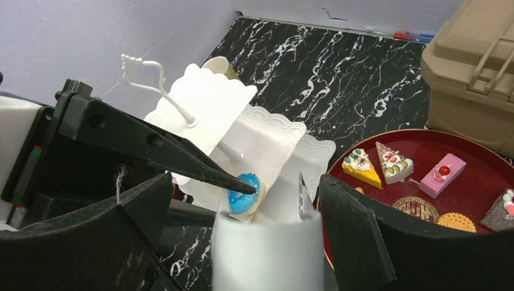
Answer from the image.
1. To crop the orange cookie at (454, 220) out of the photo while keeping the pink cake, which edge should you trim from: top or bottom?
[A] bottom
[B] top
A
2. On a round trip from its current spot to the pink cake and back, does the gripper's return leg head left in the camera view?
[A] no
[B] yes
B
